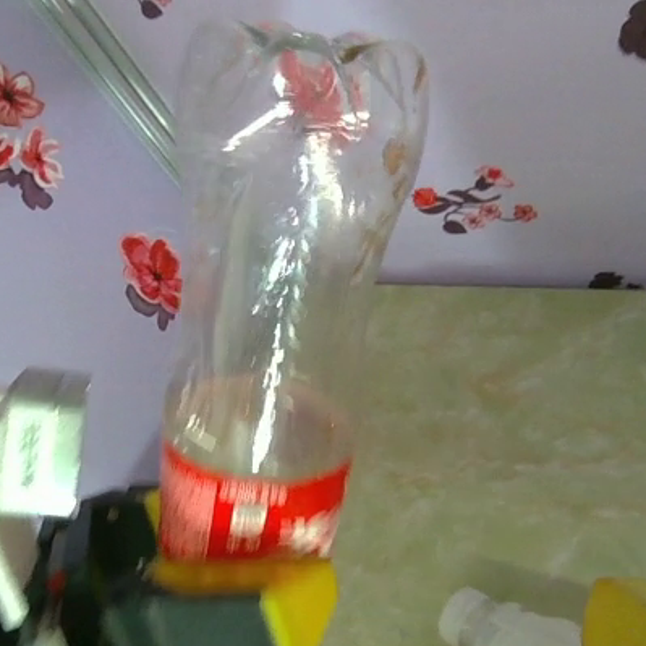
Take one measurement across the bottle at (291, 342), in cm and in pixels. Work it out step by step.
Actual size ≈ 15.1 cm
Endpoints: (282, 556), (305, 35)
Size in the image = √((305 − 282)² + (556 − 35)²) = 522 px
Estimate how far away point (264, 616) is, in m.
0.187
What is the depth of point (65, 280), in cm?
66.1
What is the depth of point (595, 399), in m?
0.500
